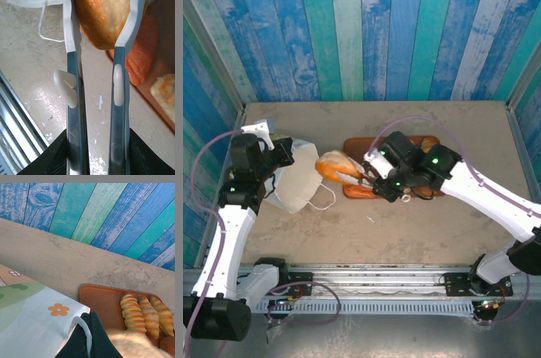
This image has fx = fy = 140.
The loaf at (103, 20) is less than 30 centimetres from camera, true? Write 1 for yes and 0 for no.
=> 1
is pixel (138, 109) more distant from the lens than pixel (1, 108)
Write 1 for yes and 0 for no.
=> 0
Give me the direct distance from the loaf at (103, 20) to pixel (150, 91). Report lengths in centimetres.
=> Roughly 19.9 centimetres.
Which one is more distant from the lens: pixel (11, 134) or pixel (150, 91)?
=> Pixel (11, 134).
Could you estimate how far pixel (9, 125) is from the camera (centimetres)?
=> Roughly 34.6 centimetres.
What depth would a depth sensor at the camera report for pixel (79, 52) (centimetres)?
=> Roughly 10.3 centimetres.
Estimate the distance from the camera to pixel (1, 166). Report lengths in centimetres.
=> Roughly 34.3 centimetres.
Estimate how far pixel (1, 166) lies from pixel (79, 52) in the physical scene. Report lengths in centimetres.
=> Roughly 37.3 centimetres.
